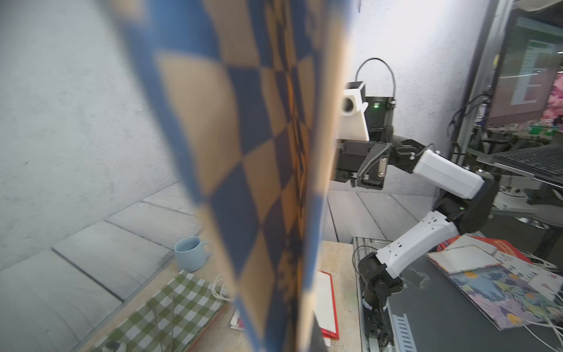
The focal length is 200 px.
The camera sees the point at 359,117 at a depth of 0.298 meters.
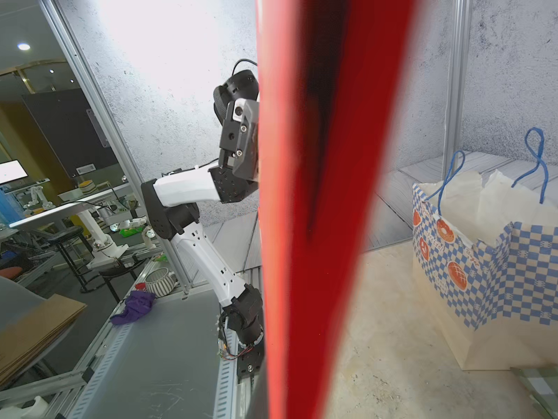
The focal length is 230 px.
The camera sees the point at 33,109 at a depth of 0.658 meters.
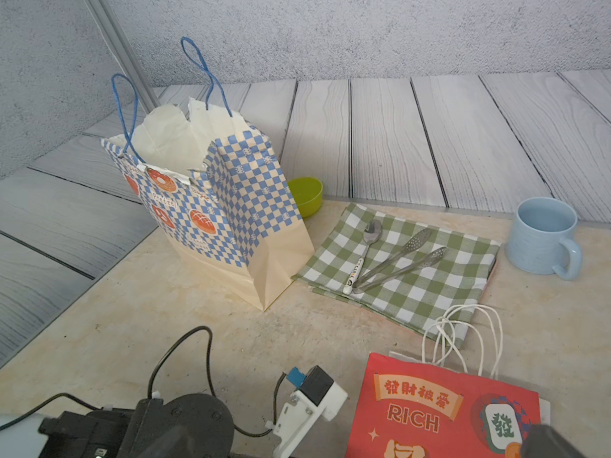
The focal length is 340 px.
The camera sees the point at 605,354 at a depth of 0.373 meters.
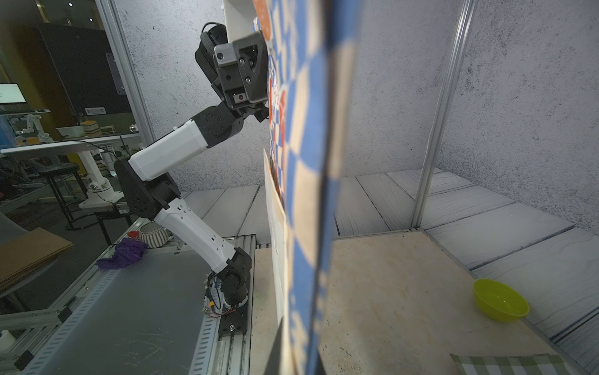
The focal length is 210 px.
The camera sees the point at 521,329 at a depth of 0.494 meters.
